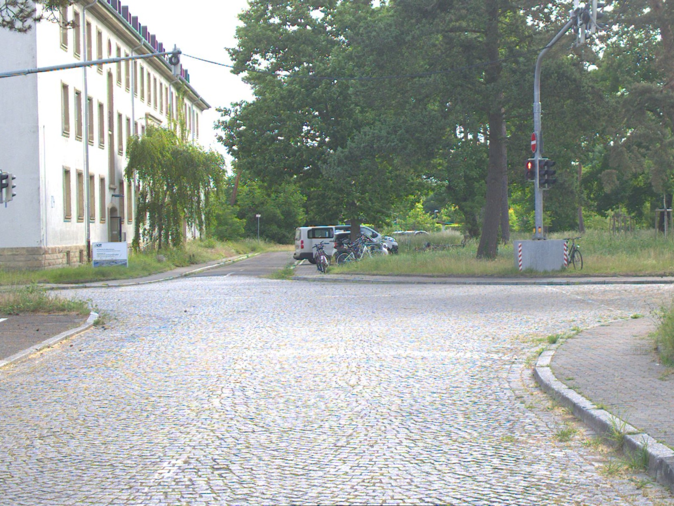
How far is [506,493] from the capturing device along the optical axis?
844 centimetres

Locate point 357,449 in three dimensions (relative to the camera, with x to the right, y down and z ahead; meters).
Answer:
(0.15, 1.36, 10.08)

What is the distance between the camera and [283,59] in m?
67.3

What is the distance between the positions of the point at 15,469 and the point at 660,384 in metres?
6.33

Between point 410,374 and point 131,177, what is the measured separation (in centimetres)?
5929

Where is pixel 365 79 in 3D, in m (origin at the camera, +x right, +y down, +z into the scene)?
(1.20, -7.14, 59.96)

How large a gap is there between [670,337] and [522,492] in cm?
1025

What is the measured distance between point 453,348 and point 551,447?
8.12 m

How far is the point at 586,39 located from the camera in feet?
139

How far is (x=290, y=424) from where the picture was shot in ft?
37.4

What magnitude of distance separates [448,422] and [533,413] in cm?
110

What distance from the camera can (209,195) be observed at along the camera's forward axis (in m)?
74.7

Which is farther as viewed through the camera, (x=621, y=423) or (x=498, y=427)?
(x=498, y=427)

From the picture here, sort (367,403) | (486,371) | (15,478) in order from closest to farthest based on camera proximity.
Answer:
(15,478)
(367,403)
(486,371)

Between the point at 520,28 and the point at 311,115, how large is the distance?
44.7ft

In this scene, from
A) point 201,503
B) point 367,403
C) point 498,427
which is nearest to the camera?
point 201,503

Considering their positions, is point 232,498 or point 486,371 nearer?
point 232,498

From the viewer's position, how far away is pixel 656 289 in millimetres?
33480

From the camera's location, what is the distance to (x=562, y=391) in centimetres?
1338

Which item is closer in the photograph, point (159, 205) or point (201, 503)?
point (201, 503)

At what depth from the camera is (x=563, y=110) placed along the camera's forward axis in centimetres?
5122

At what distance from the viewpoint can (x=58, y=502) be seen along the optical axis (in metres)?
8.26

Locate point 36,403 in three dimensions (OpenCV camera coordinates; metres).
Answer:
(-2.74, 1.36, 13.22)
